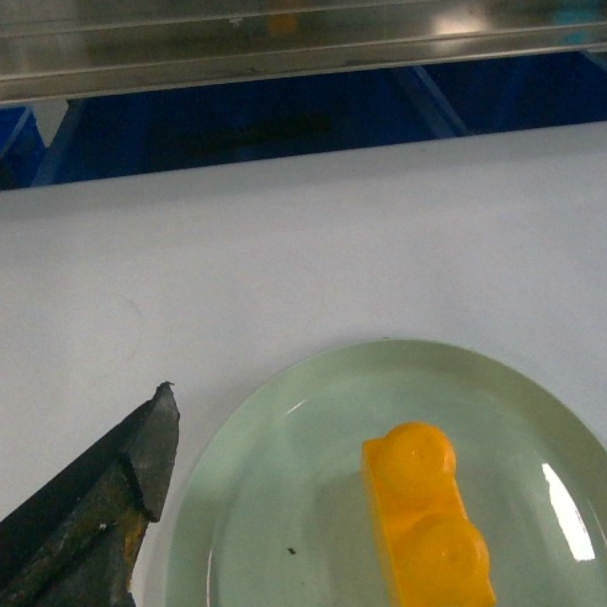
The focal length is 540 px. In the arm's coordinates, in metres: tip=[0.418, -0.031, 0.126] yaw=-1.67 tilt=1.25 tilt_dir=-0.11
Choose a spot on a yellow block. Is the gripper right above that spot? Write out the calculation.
Yellow block: pixel (428, 534)
Where the gripper would land: (377, 557)
Offset right in the image ≈ 0.016 m
Offset up in the image ≈ 0.004 m
Image right, in the arm's axes = (cos(yaw), sin(yaw)) = (cos(-1.67), sin(-1.67)) = (-0.099, -0.995)
Image up, in the arm's axes = (-sin(yaw), cos(yaw)) = (0.995, -0.099)
Move = offset right × image right + offset up × image up = 0.016 × (-0.099, -0.995) + 0.004 × (0.995, -0.099) = (0.002, -0.016) m
Target = tip + move = (0.418, -0.031) + (0.002, -0.016) = (0.420, -0.047) m
Length of the move = √(0.002² + (-0.016)²) = 0.016 m
Lined up (within 0.02 m)? 0.016 < 0.02, so yes
